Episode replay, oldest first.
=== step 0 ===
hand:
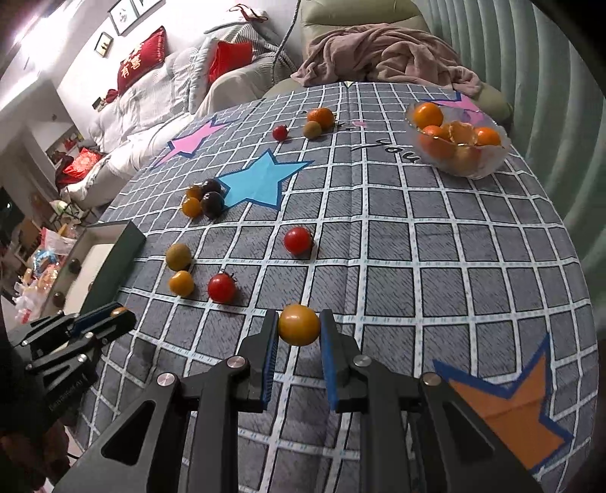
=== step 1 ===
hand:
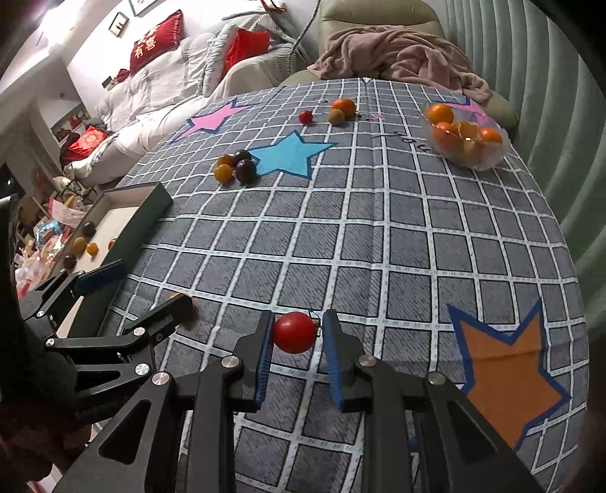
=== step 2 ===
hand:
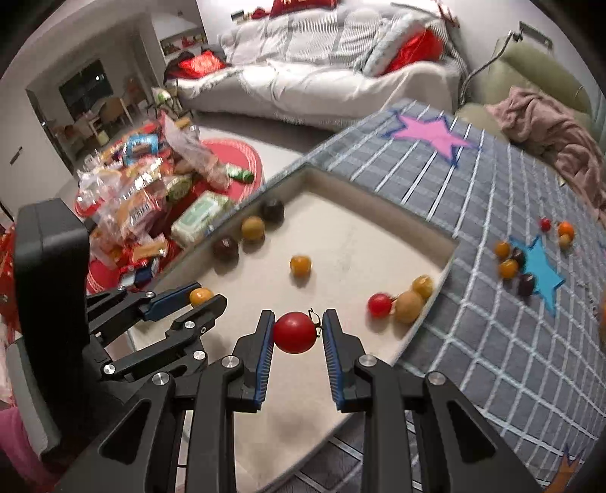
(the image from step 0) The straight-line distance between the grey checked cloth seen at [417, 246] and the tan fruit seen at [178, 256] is 203 mm.
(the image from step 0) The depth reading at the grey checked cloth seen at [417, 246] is 159 mm.
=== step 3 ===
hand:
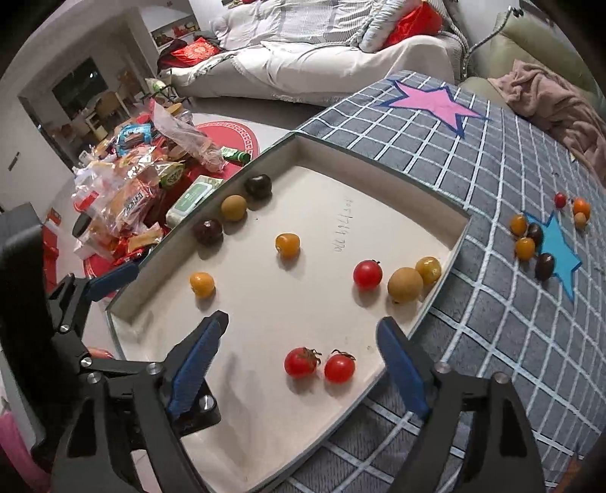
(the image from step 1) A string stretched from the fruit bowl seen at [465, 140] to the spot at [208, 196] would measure 308 mm.
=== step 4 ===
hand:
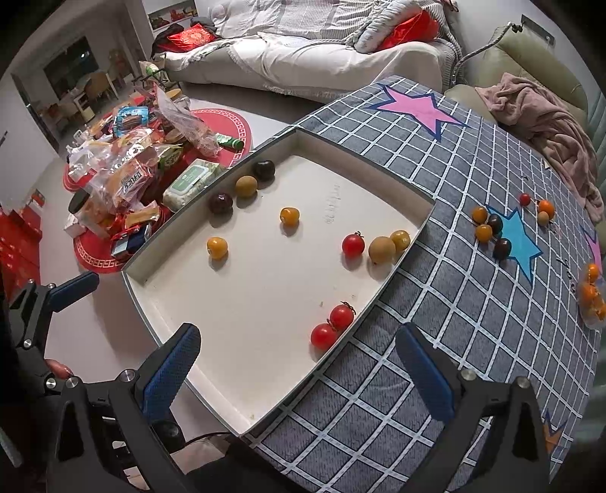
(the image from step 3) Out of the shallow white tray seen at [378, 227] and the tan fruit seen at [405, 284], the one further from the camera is the shallow white tray.
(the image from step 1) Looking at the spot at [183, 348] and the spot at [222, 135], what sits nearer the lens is the spot at [183, 348].
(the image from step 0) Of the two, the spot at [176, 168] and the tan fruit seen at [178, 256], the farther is the spot at [176, 168].
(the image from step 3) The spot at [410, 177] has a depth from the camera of 181 mm.
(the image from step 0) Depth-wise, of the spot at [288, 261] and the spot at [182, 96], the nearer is the spot at [288, 261].
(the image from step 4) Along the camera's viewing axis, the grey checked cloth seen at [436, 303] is 200 mm out.
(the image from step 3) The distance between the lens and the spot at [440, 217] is 176 mm.
